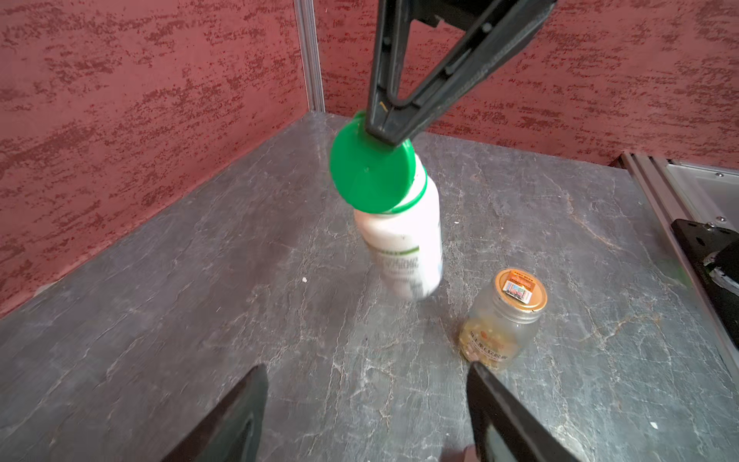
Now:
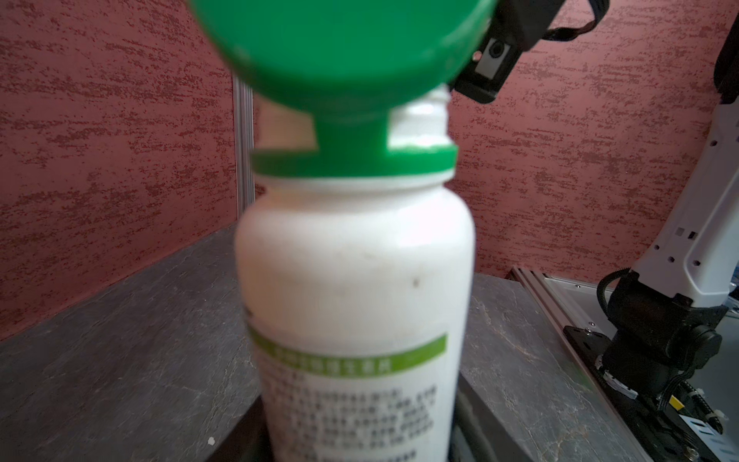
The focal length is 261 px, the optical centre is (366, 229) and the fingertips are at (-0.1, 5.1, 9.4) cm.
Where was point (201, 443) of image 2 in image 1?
[298, 280]
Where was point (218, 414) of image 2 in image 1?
[308, 264]
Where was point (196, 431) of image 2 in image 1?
[294, 272]
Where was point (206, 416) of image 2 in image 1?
[299, 264]
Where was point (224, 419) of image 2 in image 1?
[312, 267]
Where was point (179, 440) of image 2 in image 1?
[283, 276]
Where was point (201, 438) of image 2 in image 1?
[297, 277]
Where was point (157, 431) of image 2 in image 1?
[268, 269]
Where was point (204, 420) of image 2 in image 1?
[298, 266]
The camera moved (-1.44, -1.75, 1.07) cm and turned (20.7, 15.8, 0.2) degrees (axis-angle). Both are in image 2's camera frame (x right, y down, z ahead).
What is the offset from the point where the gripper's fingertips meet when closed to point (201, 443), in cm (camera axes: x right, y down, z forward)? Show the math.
Match in image 1: (298, 280)
Lens distortion: small, but non-square pixels can throw off triangulation
Depth ≈ 23.5 cm
Right of the camera ≈ -14.9 cm
Down from the camera ≈ 18.1 cm
From the fingertips = (right, down, depth) − fingertips = (-14.9, 18.1, 23.5) − (-0.1, 5.1, 9.4) = (-14.8, 13.0, 14.1) cm
Between the fingers? no
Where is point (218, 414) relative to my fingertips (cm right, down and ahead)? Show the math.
Match in image 1: (308, 264)
Lens distortion: small, but non-square pixels can throw off triangulation
Depth ≈ 25.9 cm
Right of the camera ≈ -14.8 cm
Down from the camera ≈ 17.3 cm
From the fingertips = (right, down, depth) − fingertips = (-14.8, 17.3, 25.9) − (-0.1, 5.1, 9.4) = (-14.7, 12.2, 16.5) cm
Between the fingers? no
